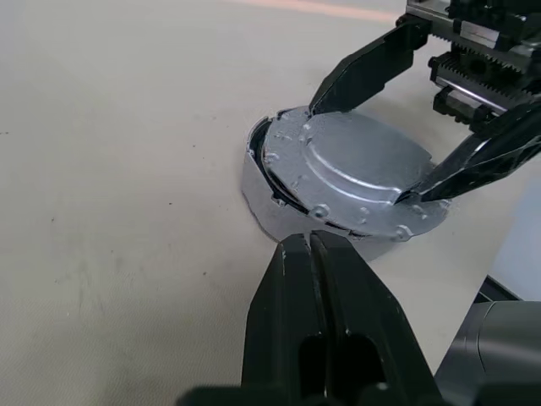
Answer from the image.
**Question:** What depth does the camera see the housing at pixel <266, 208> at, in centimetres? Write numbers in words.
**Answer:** Fifteen centimetres.

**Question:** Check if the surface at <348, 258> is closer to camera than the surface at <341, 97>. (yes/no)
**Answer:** Yes.

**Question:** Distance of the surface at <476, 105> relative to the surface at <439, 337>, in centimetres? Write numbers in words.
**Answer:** Eleven centimetres.

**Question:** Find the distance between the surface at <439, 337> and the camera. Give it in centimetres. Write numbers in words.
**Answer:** Fourteen centimetres.

